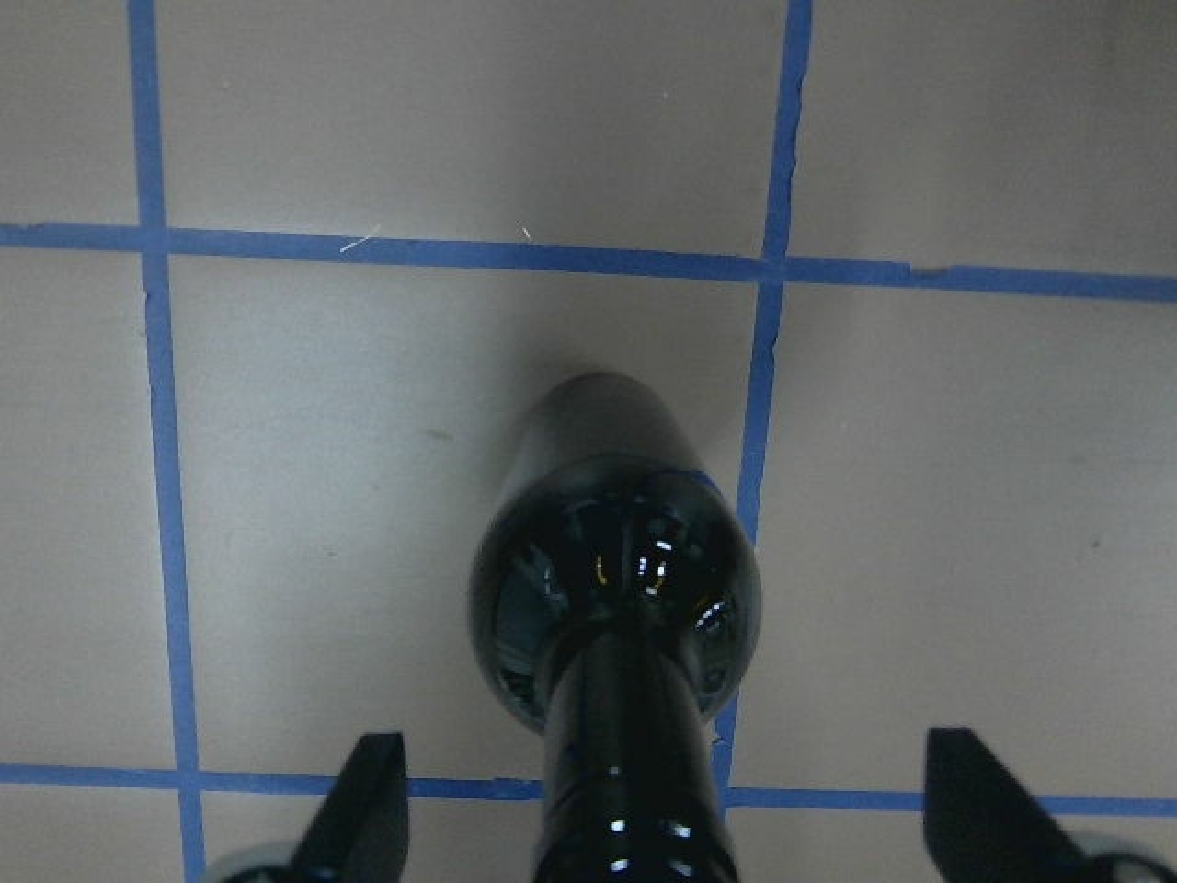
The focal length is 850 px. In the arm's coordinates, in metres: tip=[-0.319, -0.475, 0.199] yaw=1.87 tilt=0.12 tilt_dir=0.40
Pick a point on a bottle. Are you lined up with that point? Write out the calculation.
Bottle: pixel (615, 584)
Where the gripper would land: (616, 474)
Gap right in the picture ≈ -0.007 m
Gap up in the picture ≈ 0.024 m (measured parallel to the ground, though from here the point appears below the landing spot)
Picture right, in the arm's axes = (cos(yaw), sin(yaw)) = (cos(1.87), sin(1.87)) = (-0.295, 0.956)
Picture up, in the arm's axes = (-sin(yaw), cos(yaw)) = (-0.956, -0.295)
Move = gap right · picture right + gap up · picture up = -0.007 · (-0.295, 0.956) + 0.024 · (-0.956, -0.295) = (-0.021, -0.014) m
New position = tip + move = (-0.319, -0.475) + (-0.021, -0.014) = (-0.340, -0.489) m
Length of the move = √((-0.021)² + (-0.014)²) = 0.025 m
Lined up (within 0.02 m)? 0.025 ≥ 0.02, so no
